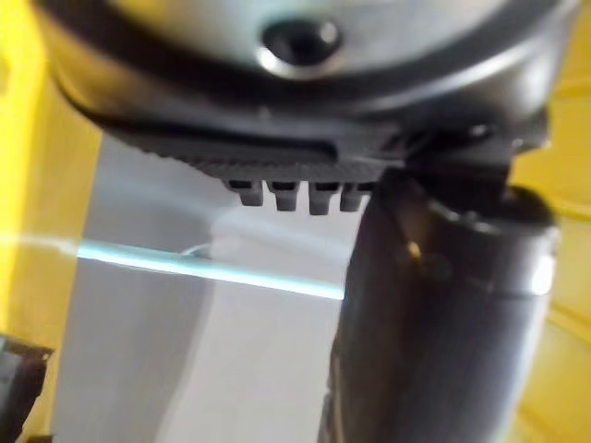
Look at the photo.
Prompt: What depth does the camera see point (365, 241) at? Round it.
Response: approximately 6 centimetres

Prompt: What's the distance from my viewpoint to point (357, 427)? Round it.
Response: approximately 7 centimetres

Prompt: Depth reading at point (114, 98)? Round it.
Response: approximately 5 centimetres

